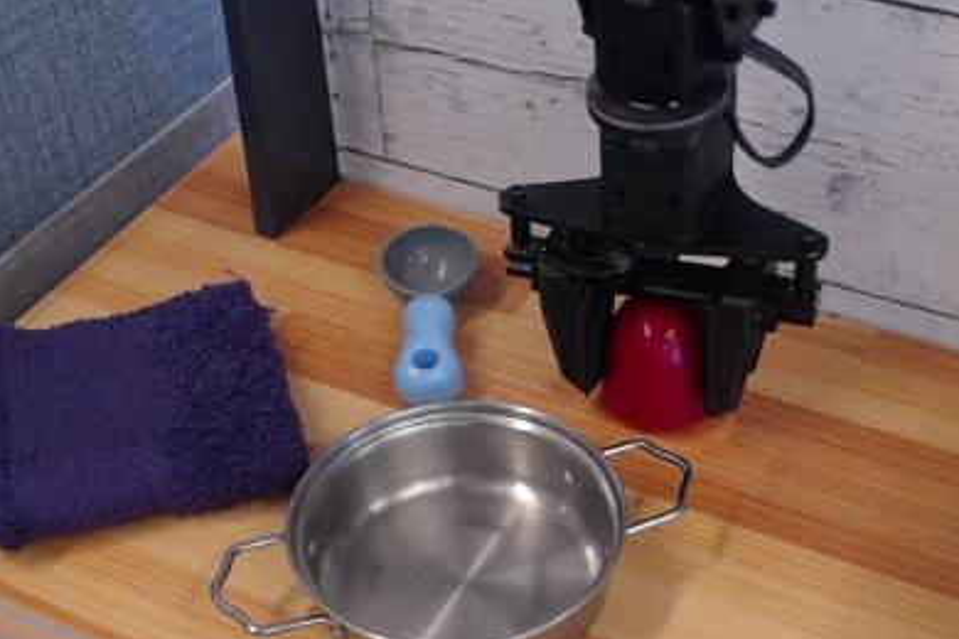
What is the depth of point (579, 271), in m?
0.47
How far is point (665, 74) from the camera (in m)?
0.40
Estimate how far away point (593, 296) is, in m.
0.48
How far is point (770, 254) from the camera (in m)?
0.44
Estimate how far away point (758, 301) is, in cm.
44.5
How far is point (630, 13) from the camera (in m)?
0.39
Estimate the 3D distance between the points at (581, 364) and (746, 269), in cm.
6.7
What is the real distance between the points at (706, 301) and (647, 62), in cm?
8.5
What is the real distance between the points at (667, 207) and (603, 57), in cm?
4.9
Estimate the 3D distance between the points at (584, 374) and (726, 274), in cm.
6.1
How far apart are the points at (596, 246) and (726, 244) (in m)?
0.05
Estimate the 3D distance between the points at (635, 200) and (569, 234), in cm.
3.7
